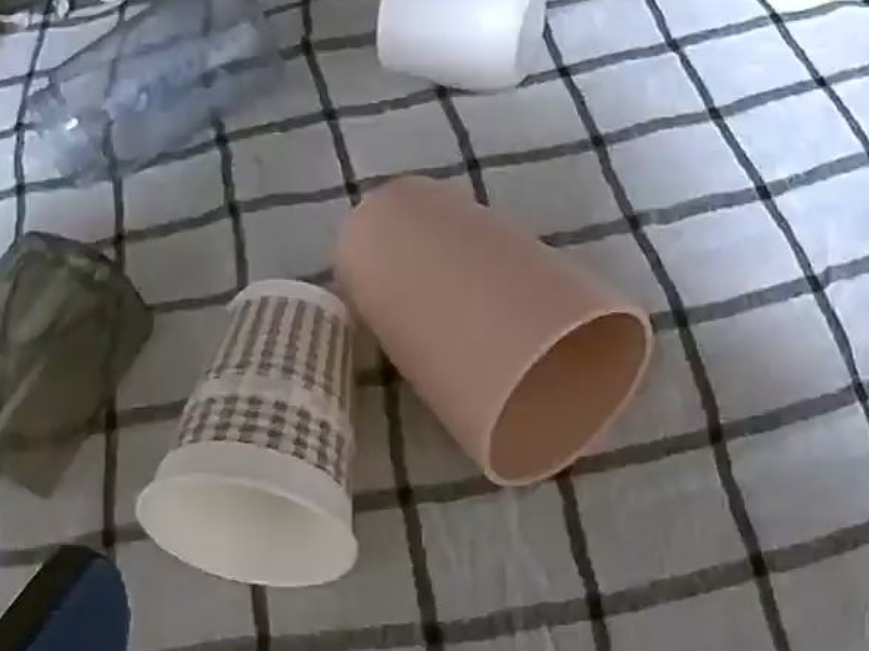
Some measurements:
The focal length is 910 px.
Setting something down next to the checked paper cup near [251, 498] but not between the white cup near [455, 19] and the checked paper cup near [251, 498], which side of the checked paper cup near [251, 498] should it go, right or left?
left
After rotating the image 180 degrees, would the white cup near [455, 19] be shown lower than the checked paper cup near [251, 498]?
yes
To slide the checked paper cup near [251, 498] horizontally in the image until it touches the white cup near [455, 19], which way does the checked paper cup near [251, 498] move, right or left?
right
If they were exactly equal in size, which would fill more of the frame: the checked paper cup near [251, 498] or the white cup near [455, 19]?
the checked paper cup
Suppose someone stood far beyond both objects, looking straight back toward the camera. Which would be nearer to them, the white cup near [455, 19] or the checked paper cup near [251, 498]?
the white cup
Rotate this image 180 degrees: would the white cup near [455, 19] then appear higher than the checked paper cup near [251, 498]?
no
